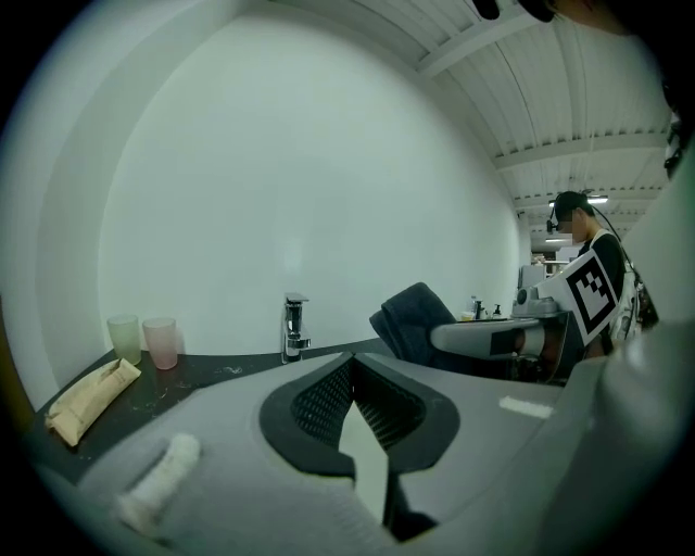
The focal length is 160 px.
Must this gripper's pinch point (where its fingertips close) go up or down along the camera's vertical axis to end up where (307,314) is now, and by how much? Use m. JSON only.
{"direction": "down", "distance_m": 0.055}

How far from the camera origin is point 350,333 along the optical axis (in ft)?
1.666

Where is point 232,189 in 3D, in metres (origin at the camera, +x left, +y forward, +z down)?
(0.286, 0.327, -0.214)

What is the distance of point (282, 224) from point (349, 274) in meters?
0.241

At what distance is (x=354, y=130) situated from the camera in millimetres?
499

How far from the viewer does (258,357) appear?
0.353 m

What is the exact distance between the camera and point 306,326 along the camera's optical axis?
17.46 inches

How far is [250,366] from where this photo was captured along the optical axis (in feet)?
1.024

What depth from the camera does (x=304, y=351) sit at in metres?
0.426

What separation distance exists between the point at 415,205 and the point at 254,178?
2.022 feet

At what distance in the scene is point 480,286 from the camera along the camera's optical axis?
1051 millimetres

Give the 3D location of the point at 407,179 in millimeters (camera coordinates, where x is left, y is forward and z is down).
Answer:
(-257, 635, -423)

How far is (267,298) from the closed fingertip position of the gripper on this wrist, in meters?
0.352

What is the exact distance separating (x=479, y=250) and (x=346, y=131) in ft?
3.902

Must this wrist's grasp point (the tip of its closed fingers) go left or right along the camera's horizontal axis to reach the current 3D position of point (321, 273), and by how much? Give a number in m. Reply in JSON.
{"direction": "left", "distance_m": 0.085}

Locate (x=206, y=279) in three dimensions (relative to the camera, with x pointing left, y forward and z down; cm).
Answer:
(32.8, 30.9, 0.9)

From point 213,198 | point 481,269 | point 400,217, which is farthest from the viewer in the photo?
point 481,269

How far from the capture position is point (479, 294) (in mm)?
1040

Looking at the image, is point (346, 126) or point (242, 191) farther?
point (346, 126)

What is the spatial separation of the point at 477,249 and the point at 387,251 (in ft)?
3.041

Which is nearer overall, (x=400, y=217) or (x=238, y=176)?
(x=238, y=176)

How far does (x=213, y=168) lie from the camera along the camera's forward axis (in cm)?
29.3

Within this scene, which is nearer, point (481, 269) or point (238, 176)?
point (238, 176)

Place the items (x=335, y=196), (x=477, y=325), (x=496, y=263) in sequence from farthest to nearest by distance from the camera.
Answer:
(x=496, y=263) > (x=335, y=196) > (x=477, y=325)

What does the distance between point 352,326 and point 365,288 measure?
0.131 m

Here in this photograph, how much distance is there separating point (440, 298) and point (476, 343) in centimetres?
73.8

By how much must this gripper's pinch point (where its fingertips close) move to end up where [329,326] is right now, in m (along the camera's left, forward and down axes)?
(0.066, 0.366, 0.098)
